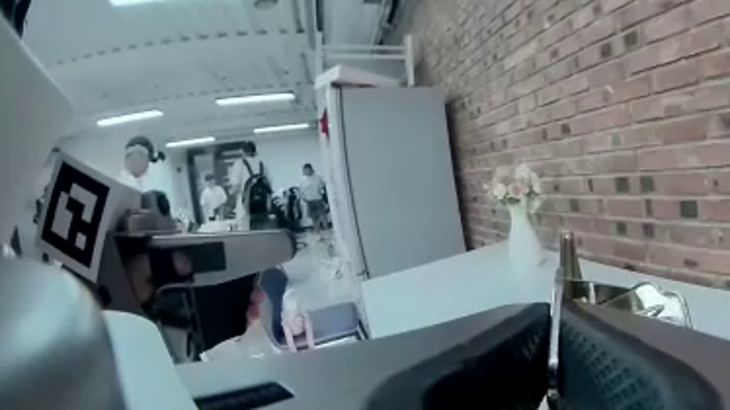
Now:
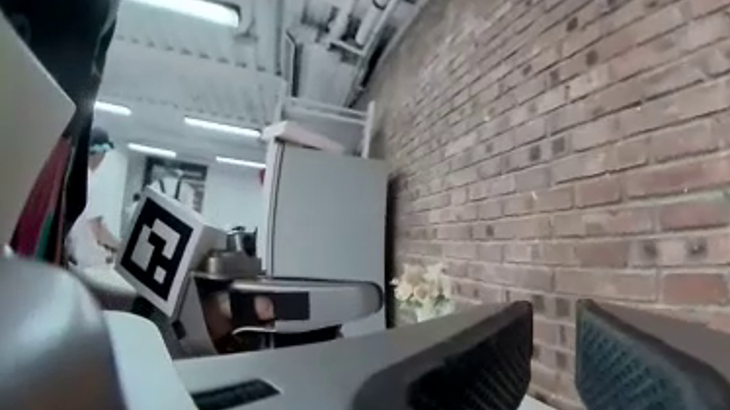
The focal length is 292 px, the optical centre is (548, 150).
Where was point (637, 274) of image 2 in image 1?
[716, 143]
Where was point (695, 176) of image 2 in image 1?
out of view
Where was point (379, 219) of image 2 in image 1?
[443, 142]
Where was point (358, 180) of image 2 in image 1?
[417, 108]
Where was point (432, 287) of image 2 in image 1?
[523, 185]
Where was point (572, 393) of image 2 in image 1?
[660, 258]
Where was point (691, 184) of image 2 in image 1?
out of view
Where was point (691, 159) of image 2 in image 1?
out of view
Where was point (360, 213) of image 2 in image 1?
[424, 139]
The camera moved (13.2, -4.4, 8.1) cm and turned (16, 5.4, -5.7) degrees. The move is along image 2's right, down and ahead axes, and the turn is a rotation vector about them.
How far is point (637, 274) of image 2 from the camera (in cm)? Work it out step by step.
Same point in image 1: (716, 143)
Lens distortion: too large to triangulate
Depth ≈ 49.8 cm
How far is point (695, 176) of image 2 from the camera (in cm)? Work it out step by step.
Same point in image 1: out of view, so can't triangulate
Depth ≈ 45.8 cm
